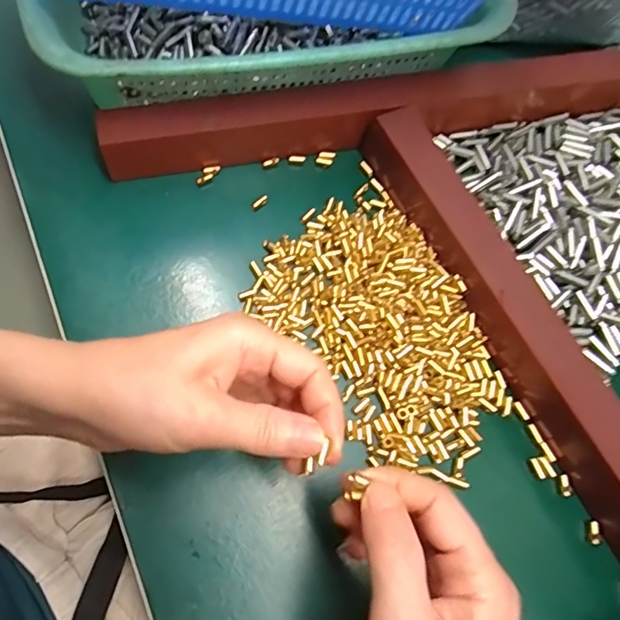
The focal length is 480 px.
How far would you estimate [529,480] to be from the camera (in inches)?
11.01

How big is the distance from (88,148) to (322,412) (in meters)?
0.23

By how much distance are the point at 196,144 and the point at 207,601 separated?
0.817ft

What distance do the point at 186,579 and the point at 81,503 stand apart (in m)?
0.26

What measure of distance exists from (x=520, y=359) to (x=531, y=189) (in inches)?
4.50

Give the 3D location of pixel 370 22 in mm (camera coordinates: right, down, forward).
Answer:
(34, -169, 283)

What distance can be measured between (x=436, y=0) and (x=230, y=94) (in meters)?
0.13

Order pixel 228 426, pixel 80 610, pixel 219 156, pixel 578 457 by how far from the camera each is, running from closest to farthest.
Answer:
pixel 228 426 → pixel 578 457 → pixel 219 156 → pixel 80 610

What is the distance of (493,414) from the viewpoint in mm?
284

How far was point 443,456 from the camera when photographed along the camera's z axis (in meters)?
0.27

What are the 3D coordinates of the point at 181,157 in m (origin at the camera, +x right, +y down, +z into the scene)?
(-0.083, -0.098, 0.298)

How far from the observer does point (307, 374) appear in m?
0.20

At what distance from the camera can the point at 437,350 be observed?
0.28 metres

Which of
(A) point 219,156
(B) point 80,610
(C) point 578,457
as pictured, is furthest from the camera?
(B) point 80,610

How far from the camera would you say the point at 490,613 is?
180 mm

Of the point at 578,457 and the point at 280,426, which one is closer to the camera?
the point at 280,426

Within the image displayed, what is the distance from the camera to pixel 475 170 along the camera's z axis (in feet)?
1.13

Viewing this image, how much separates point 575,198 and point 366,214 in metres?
0.14

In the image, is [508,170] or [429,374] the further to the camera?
[508,170]

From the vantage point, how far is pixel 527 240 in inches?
12.61

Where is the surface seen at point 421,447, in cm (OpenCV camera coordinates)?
(5.7, 7.3, 26.9)

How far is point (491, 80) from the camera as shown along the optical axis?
1.138 feet

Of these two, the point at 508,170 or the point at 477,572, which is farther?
the point at 508,170
